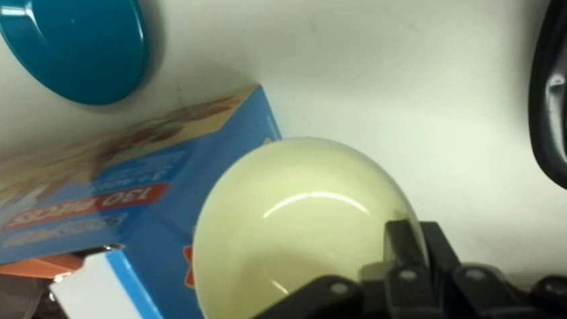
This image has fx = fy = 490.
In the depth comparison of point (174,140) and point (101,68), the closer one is point (174,140).
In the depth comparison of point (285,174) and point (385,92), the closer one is point (285,174).
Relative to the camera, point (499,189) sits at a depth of 27.3 cm.
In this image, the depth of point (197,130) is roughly 24.5 cm.
